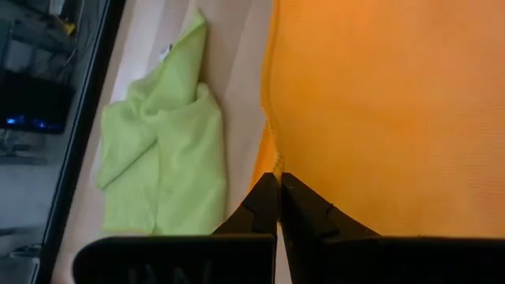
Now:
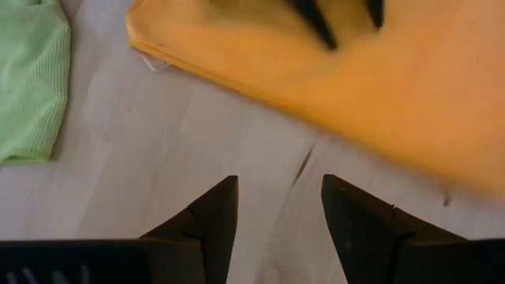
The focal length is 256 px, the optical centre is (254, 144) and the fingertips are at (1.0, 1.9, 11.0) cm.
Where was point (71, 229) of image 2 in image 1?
out of view
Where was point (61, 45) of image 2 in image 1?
[218, 132]
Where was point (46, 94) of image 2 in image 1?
[211, 181]
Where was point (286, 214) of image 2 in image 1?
out of view
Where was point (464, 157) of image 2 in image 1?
out of view
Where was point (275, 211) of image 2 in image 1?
out of view
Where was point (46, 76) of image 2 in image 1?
[209, 164]
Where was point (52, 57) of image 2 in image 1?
[212, 146]
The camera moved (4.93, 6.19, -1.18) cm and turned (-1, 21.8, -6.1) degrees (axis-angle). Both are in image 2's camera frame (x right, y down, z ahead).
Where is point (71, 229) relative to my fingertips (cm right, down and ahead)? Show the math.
In image 1: out of view, so can't triangulate
Depth by eye ≈ 19.9 cm
Right of the camera ≈ -14.4 cm
Down from the camera ≈ 6.7 cm
Offset = (right, down, depth) − fingertips = (-14.4, 6.7, 19.9) − (1.0, 1.9, 11.0) = (-15.4, 4.8, 8.9) cm
If I closed now, would that point be between the fingertips? no
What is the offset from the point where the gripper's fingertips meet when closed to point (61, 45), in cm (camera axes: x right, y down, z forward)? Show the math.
In image 1: (218, 132)
Lens distortion: small
Without the rotation = (218, 132) rotated by (1, -21.8, 6.1) degrees = (110, 115)
Shift in y = 115 − 45 = 70 px
Pixels from centre = 115 − 144 = -29 px
Depth = (focal length × move down − pixels from centre × move ahead) / shift = (256 × 6.19 − (-29) × (-1.18)) / 70 = (1584.64 − 34.22) / 70 = 1550.42 / 70 = 22.1 cm
Right of the camera ≈ -16.9 cm
Down from the camera ≈ -8.7 cm
Offset = (right, down, depth) − fingertips = (-16.9, -8.7, 22.1) − (1.0, 1.9, 11.0) = (-17.9, -10.6, 11.1) cm
If I closed now, would that point be between the fingertips? no
